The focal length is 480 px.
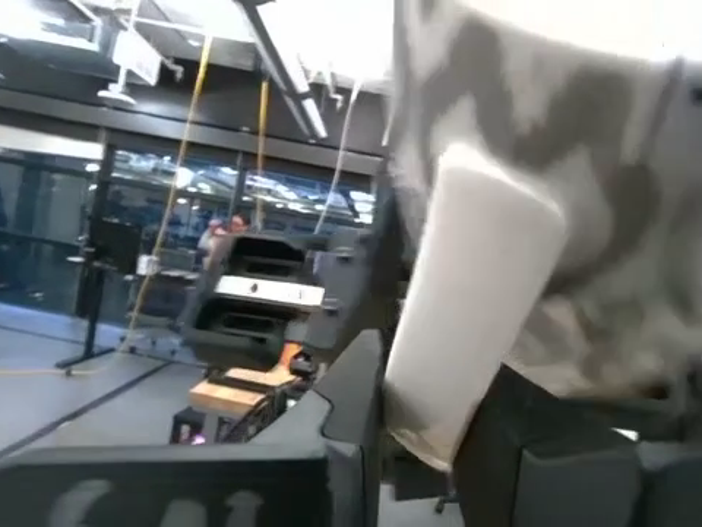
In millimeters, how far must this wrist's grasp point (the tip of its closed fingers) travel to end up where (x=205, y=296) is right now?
118

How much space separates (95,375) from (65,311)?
3.224 ft

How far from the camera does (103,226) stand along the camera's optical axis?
3.95 metres

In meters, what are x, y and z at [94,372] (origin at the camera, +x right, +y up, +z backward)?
(-2.050, -0.872, -3.815)

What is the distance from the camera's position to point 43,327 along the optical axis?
4.39 m

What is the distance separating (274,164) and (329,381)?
14.802ft

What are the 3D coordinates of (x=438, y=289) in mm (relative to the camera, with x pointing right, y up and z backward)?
(13, -4, -72)

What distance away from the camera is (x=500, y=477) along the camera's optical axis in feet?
0.21

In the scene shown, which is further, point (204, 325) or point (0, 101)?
point (0, 101)

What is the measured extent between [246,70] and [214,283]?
466.6 cm

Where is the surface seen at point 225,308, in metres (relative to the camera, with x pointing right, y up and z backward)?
(-0.054, -0.019, -0.205)

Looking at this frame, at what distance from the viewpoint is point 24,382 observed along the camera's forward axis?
3401 mm

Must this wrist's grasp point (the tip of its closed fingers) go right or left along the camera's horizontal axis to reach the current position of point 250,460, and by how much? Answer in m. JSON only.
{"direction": "left", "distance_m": 0.021}

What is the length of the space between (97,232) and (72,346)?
1122 mm

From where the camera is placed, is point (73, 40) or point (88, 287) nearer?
point (73, 40)

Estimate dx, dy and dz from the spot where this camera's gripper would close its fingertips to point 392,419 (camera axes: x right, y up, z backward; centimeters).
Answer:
(-0.6, -0.8, 2.3)

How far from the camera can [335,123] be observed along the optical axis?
445.5cm

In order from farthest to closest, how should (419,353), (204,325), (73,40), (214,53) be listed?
(214,53) → (73,40) → (204,325) → (419,353)

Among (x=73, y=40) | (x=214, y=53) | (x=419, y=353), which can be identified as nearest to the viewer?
(x=419, y=353)

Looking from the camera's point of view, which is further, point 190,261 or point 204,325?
point 190,261

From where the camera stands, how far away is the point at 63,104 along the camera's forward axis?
4.31 m

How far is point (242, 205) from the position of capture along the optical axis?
4409mm

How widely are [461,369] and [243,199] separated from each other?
14.723 ft

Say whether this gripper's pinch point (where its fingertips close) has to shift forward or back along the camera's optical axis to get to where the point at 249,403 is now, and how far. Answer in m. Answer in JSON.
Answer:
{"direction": "forward", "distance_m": 1.605}

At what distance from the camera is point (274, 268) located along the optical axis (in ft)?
0.72

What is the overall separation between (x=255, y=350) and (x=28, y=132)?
515.4 centimetres

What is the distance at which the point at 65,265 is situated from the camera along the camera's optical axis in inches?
172.21
